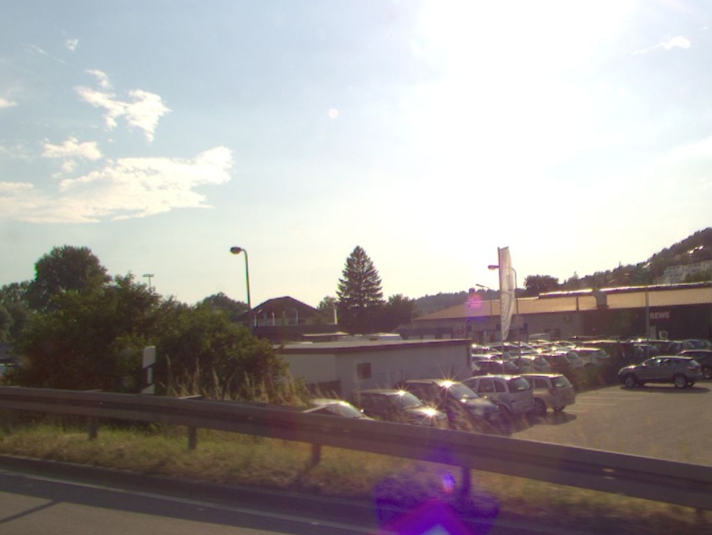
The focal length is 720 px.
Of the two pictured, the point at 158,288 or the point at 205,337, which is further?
the point at 158,288

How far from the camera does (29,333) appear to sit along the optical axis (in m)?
15.4

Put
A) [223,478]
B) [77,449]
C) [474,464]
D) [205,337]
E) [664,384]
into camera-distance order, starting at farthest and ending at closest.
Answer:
[664,384], [205,337], [77,449], [223,478], [474,464]

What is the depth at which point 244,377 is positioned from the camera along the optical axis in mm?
14048

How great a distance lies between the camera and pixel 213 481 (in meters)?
7.24

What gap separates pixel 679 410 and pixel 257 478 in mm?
24120

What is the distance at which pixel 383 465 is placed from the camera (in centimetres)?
762

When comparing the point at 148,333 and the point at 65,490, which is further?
the point at 148,333

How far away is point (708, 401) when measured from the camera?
95.8ft

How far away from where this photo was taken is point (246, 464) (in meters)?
7.80

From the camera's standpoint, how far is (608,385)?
3841cm

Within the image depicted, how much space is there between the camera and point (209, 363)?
15451 mm

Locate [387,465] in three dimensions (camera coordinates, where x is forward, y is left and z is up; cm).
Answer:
(769, -35, -207)

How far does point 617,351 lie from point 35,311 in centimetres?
3217

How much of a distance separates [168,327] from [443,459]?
11163 millimetres

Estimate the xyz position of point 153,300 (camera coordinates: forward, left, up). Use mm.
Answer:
(15269, 4026, -687)

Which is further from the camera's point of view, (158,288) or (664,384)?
(664,384)

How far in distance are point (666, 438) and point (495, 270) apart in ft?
51.9

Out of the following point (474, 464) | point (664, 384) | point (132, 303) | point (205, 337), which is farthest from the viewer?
point (664, 384)

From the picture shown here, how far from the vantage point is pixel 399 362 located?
90.9 ft

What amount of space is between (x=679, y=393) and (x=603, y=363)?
21.9ft

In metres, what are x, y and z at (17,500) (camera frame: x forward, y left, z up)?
(7.35, 3.26, -2.19)

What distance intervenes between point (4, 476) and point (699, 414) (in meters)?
23.5
